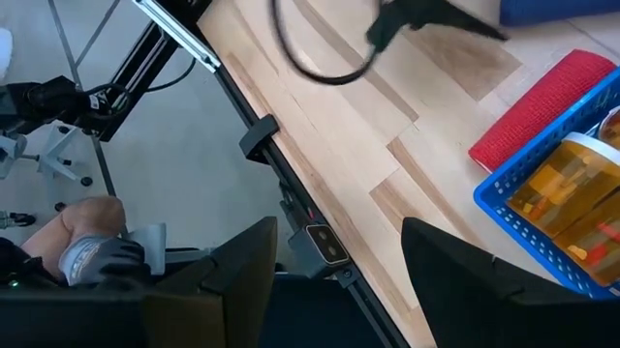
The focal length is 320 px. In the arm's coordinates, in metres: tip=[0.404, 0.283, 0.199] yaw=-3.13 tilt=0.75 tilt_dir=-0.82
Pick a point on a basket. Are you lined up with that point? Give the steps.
Basket: at (542, 232)
Where the gripper would land, going straight down: (444, 231)
Error right in the image ≈ 0.071 m
Error up in the image ≈ -0.001 m
Image right, in the arm's axes = (cos(yaw), sin(yaw)) = (cos(-3.13), sin(-3.13)) = (-1.000, -0.012)
Image up, in the arm's axes = (-sin(yaw), cos(yaw)) = (0.012, -1.000)
Move = error right · image right + error up · image up = 0.071 · (-1.000, -0.012) + (-0.001) · (0.012, -1.000) = (-0.071, 0.000) m
Target = tip + move = (0.404, 0.283) + (-0.071, 0.000) = (0.333, 0.283) m
Length of the move = √((-0.071)² + 0.000²) = 0.071 m
Lined up (within 0.02 m)? 0.071 ≥ 0.02, so no
